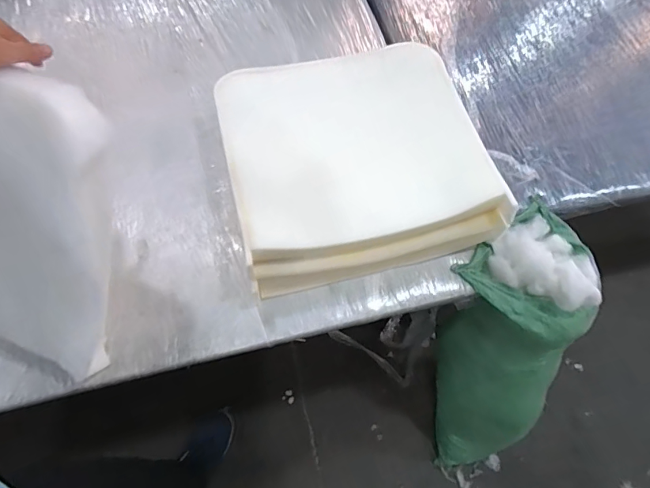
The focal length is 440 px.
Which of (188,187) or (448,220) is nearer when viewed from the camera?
(448,220)

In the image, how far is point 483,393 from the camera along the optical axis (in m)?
1.027

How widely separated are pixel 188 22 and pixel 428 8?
60.1 cm

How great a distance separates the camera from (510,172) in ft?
2.944

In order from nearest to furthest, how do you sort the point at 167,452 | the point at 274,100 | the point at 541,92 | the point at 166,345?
the point at 166,345 → the point at 274,100 → the point at 541,92 → the point at 167,452

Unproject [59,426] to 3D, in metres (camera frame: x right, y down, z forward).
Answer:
(-0.649, 0.445, 1.073)

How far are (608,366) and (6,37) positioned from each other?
5.476 ft

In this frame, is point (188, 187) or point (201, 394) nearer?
point (188, 187)

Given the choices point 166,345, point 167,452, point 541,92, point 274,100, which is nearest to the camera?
point 166,345

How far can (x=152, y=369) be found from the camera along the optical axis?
720mm

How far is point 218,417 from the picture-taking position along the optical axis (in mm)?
1249

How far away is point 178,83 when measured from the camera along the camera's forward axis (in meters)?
0.993

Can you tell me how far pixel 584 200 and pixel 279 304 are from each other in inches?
26.01

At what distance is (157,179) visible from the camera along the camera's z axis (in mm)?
889

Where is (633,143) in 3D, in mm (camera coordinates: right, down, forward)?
(669, -218, 952)

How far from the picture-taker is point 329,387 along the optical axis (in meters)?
1.313

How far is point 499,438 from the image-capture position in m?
1.118

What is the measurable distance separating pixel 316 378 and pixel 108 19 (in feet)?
3.654

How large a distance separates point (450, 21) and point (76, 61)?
907mm

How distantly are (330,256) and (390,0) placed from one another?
0.777 metres

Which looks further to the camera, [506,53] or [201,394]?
[201,394]

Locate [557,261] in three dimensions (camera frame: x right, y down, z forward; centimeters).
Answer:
(41.1, 3.0, 77.6)

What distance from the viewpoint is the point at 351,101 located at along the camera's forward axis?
2.840 ft
